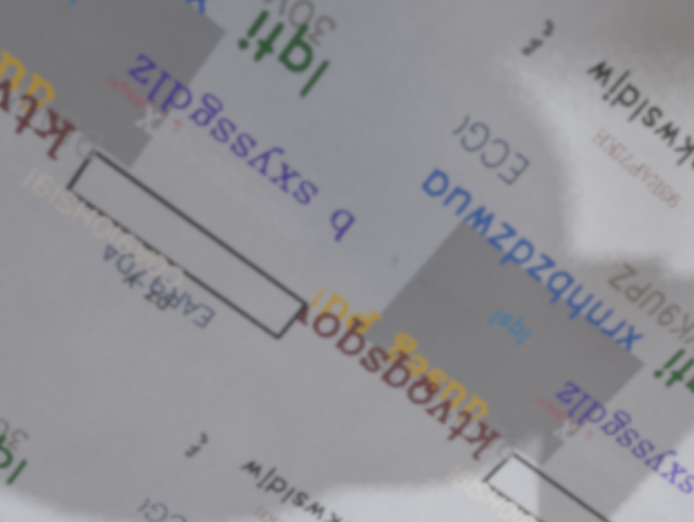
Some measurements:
Give the depth of the surface at (59,30) relative to the camera. Answer: 101 millimeters
Estimate the real-world distance between the surface at (509,268) and the surface at (79,61). Answer: 51 millimeters
what is distance of the surface at (112,5) to the camera Answer: 100 millimeters
Where along the depth axis is the surface at (509,268), counting from the camera? Answer: 110 millimeters
